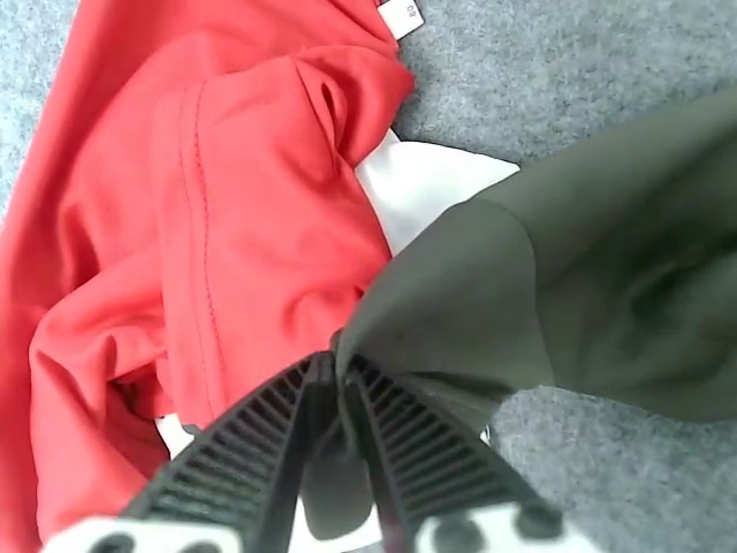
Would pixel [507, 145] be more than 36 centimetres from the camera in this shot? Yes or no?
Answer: no
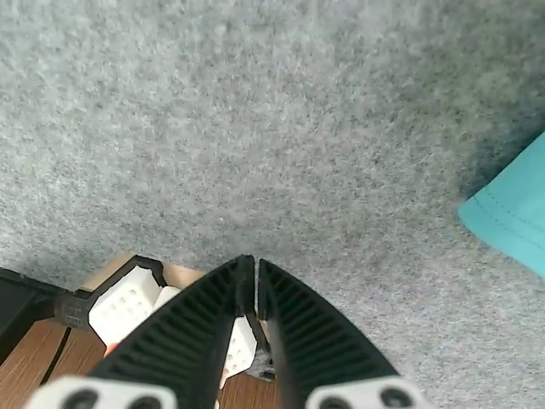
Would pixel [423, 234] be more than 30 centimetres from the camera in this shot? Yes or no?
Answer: no
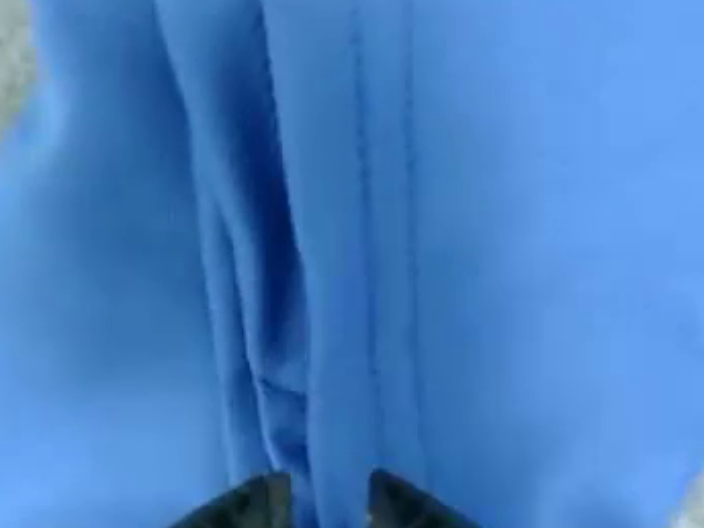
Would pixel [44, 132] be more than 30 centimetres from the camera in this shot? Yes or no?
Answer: no
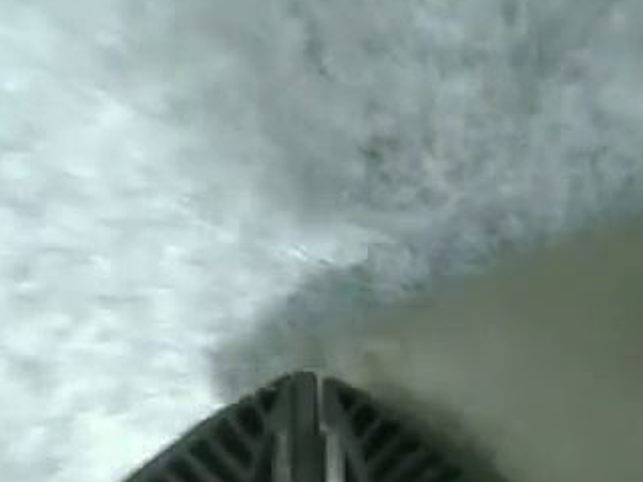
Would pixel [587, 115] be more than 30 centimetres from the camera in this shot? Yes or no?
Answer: no
